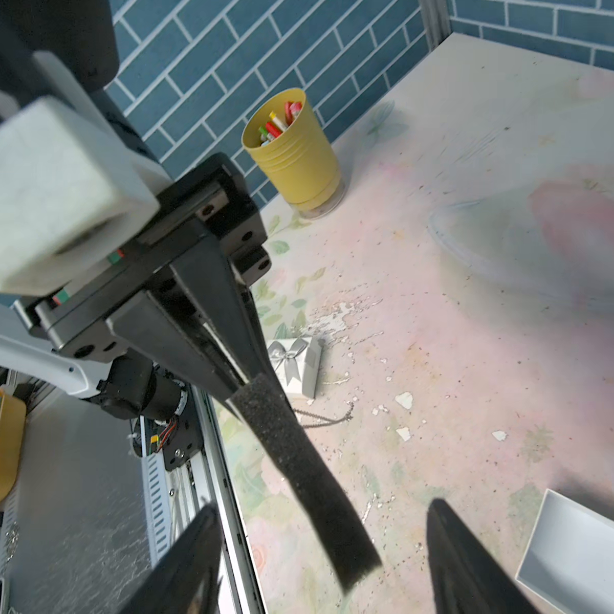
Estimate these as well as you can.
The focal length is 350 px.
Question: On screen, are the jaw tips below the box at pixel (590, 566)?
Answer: no

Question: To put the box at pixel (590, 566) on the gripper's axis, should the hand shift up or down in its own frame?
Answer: down

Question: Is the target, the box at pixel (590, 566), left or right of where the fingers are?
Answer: right

